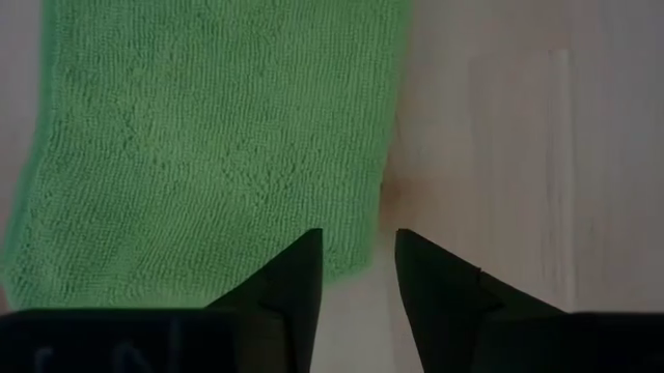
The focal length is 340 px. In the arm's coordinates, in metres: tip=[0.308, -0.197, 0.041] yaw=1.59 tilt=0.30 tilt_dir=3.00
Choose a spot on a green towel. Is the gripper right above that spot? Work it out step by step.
Green towel: pixel (218, 104)
Spot straight below the gripper: (352, 226)
Offset right in the image ≈ -0.059 m
Offset up in the image ≈ 0.055 m
Image right, in the arm's axes = (cos(yaw), sin(yaw)) = (cos(1.59), sin(1.59)) = (-0.019, 1.000)
Image up, in the arm's axes = (-sin(yaw), cos(yaw)) = (-1.000, -0.019)
Move = offset right × image right + offset up × image up = -0.059 × (-0.019, 1.000) + 0.055 × (-1.000, -0.019) = (-0.054, -0.060) m
New position = tip + move = (0.308, -0.197) + (-0.054, -0.060) = (0.254, -0.257) m
Distance to move = √((-0.054)² + (-0.060)²) = 0.081 m
Lined up (within 0.02 m)? 0.081 ≥ 0.02, so no
